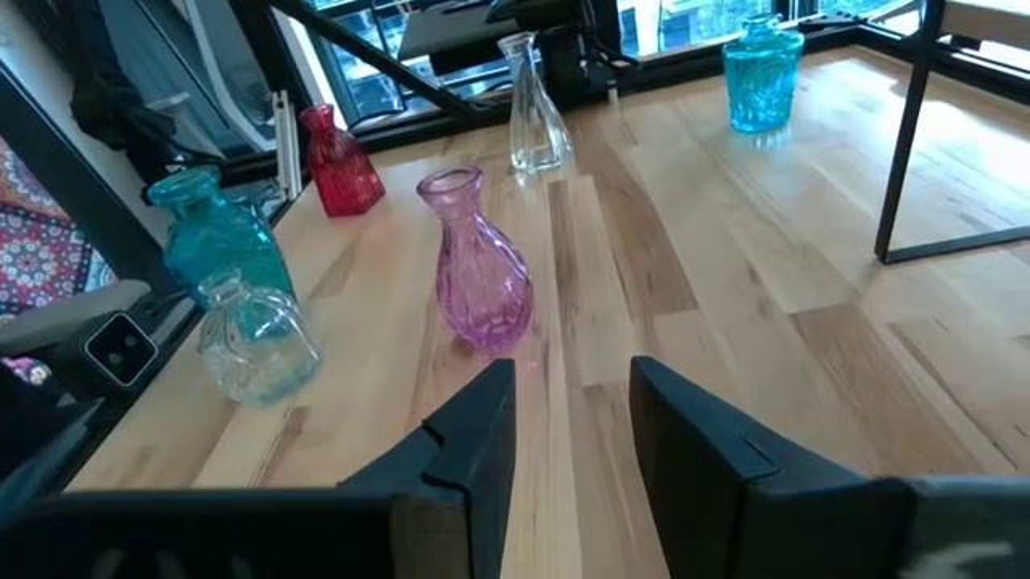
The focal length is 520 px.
[INFO] the red vase at column 345, row 176 measured length: 5 inches
[INFO] width of the red vase at column 345, row 176: 2 inches
[INFO] range the red vase at column 345, row 176 to the pink bottle-like vase at column 485, row 283: 13 inches
[INFO] nearer the camera, the red vase at column 345, row 176 or the blue vase at column 763, row 53: the blue vase
[INFO] camera depth of the pink bottle-like vase at column 485, row 283: 12 inches
